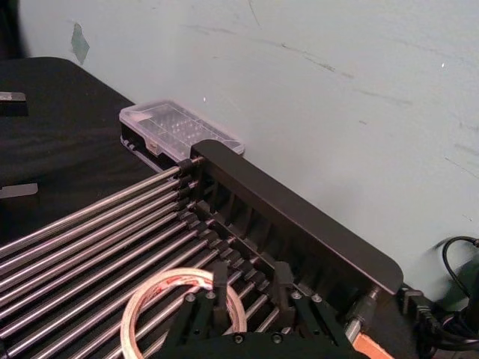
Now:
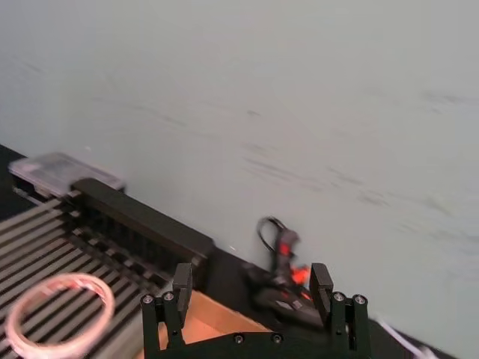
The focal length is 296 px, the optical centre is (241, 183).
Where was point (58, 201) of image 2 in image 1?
[177, 168]
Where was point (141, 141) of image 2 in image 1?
[279, 97]
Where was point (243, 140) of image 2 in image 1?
[467, 113]
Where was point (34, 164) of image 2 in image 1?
[143, 113]
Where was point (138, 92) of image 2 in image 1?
[291, 25]
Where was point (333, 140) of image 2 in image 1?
out of view
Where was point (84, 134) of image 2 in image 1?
[201, 80]
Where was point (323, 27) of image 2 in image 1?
out of view
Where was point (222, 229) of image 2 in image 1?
[374, 232]
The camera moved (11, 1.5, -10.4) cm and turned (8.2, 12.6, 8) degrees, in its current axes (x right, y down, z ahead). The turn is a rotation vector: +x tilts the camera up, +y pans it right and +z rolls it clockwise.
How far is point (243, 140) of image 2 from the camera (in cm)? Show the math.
In image 1: (467, 113)
Lens distortion: small
Without the rotation = (467, 113) rotated by (-8.2, -12.6, -8) degrees = (366, 140)
Shift in x = 366 - 243 = 123 px
Pixels from centre = 366 - 241 = 125 px
Depth = (focal length * move right - pixels from centre * move ahead) / shift = (296 * 11 - 125 * (-10.4)) / 123 = (3256 - (-1300)) / 123 = 4556 / 123 = 37.0 cm
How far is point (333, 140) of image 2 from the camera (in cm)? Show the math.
In image 1: out of view, so can't triangulate
Depth by eye ≈ 31.8 cm
